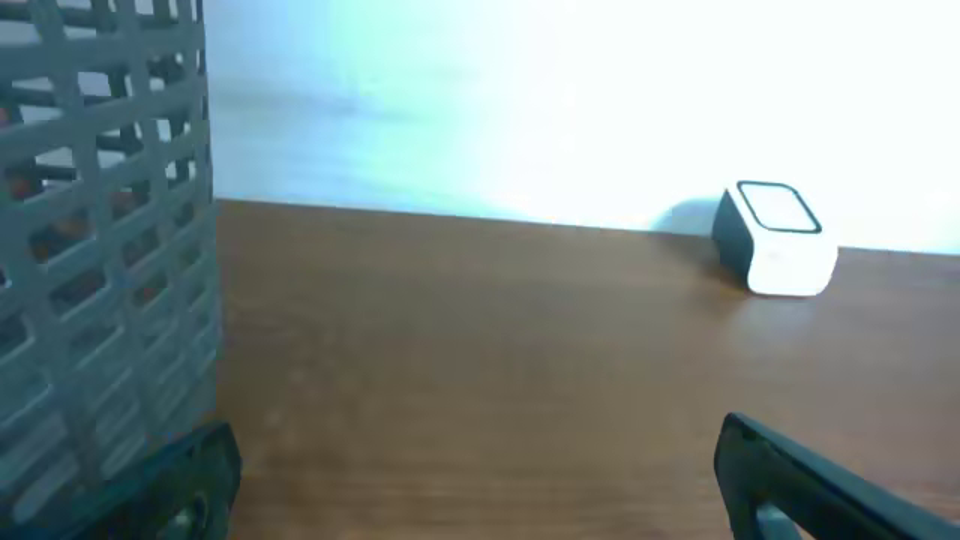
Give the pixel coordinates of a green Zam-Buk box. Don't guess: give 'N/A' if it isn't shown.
N/A
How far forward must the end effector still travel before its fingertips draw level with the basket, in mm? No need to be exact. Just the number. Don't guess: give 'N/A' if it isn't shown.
99
